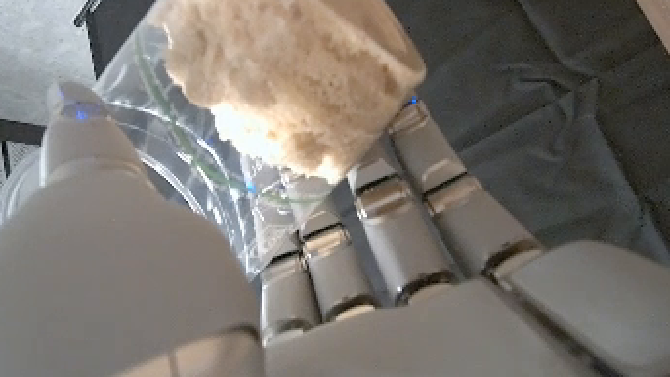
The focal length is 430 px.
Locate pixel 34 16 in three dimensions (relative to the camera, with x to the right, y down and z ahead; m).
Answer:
(-0.832, -0.437, 1.110)

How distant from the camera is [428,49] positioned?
22.04 inches

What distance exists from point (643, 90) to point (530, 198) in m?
0.130

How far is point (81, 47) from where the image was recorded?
1.280 m

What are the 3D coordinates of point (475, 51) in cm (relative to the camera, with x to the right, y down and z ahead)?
(15.7, -14.4, 53.0)

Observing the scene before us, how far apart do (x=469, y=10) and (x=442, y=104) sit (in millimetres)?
103

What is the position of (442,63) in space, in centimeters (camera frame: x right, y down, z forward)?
(12.5, -13.8, 54.9)

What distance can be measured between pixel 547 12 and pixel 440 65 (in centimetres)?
11.5

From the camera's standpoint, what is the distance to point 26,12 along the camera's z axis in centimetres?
108.9

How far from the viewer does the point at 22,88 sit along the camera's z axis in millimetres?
1321

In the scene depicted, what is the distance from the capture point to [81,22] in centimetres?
107.9

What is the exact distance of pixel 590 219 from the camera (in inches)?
18.12

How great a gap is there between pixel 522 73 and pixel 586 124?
80 millimetres

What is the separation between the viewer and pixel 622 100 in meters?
0.457

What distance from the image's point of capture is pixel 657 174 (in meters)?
0.439

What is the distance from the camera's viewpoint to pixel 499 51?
1.699 ft

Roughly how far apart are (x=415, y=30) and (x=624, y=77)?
0.224 m
